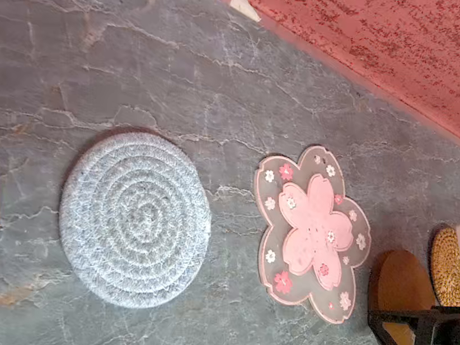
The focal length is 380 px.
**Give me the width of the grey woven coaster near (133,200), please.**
10.2 cm wide.

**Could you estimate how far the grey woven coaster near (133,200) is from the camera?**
Approximately 24.6 cm.

